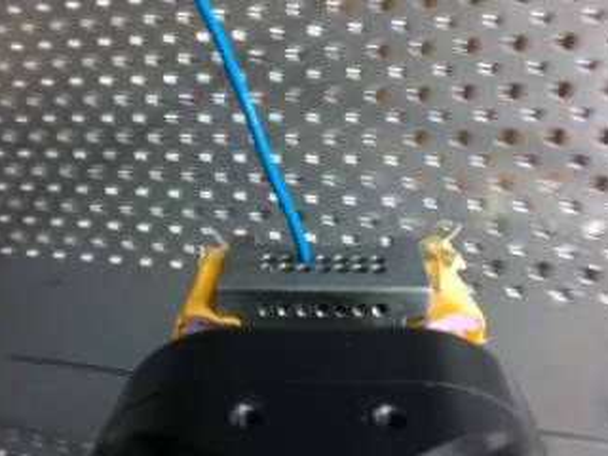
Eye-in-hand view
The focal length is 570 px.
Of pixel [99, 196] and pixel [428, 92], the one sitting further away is pixel [99, 196].
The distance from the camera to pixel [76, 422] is 36.9 centimetres.
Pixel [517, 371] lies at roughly 27.2 centimetres from the camera.
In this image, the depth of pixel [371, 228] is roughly 28.6 centimetres.
